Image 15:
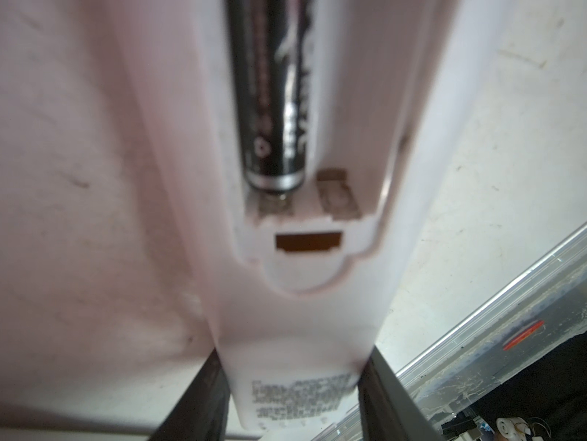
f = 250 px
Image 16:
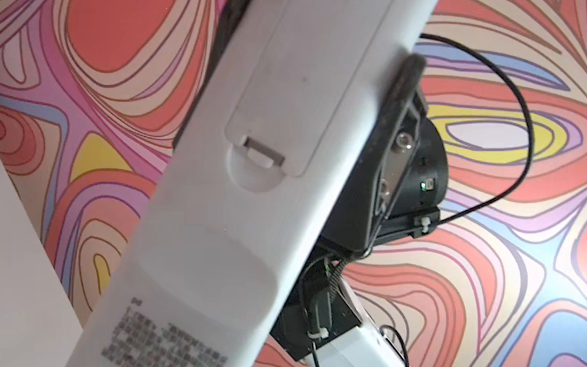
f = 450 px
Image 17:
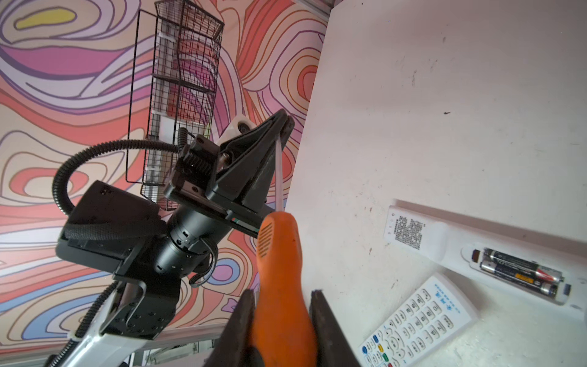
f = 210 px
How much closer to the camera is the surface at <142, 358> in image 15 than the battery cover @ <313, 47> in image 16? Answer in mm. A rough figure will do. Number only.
49
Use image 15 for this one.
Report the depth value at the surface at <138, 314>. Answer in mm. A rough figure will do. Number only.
71
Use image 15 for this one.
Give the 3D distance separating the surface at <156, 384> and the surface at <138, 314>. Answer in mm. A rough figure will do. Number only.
40
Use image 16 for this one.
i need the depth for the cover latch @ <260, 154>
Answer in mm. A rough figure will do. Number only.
128
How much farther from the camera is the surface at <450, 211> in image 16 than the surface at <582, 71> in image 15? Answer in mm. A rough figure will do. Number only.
690
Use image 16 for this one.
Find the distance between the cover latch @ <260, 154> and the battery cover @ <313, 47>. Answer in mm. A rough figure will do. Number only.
31
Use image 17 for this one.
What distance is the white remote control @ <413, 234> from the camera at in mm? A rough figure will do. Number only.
266
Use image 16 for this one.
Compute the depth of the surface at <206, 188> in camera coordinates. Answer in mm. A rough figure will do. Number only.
126
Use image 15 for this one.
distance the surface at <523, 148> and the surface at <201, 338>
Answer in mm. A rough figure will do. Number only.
132
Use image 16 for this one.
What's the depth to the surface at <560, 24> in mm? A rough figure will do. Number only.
748
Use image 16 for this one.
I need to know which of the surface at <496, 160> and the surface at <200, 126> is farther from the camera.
surface at <496, 160>
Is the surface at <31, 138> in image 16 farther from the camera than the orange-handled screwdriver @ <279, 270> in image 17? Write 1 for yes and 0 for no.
1
